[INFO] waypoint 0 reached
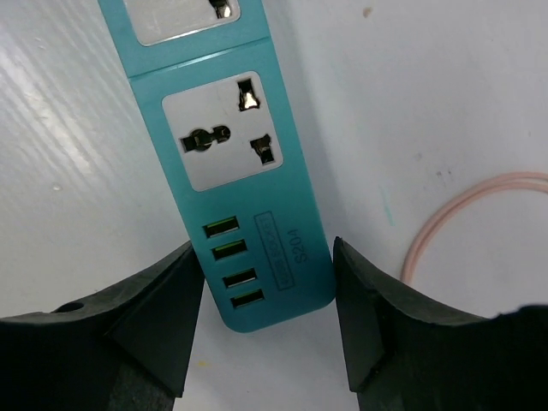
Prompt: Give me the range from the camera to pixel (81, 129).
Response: Looks like 13cm.

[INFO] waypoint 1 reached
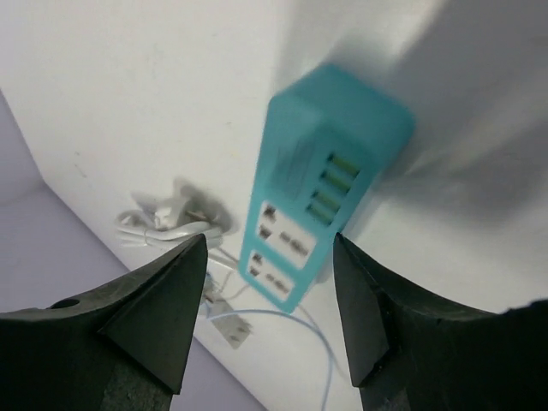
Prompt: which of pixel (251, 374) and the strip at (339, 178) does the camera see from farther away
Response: My answer is pixel (251, 374).

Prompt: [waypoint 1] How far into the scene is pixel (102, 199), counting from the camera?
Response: Its depth is about 47cm.

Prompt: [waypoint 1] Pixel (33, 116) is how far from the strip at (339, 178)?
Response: 49cm or so.

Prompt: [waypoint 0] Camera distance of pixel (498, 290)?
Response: Its depth is about 18cm.

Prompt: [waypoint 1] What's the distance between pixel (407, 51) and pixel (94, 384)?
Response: It's about 13cm.

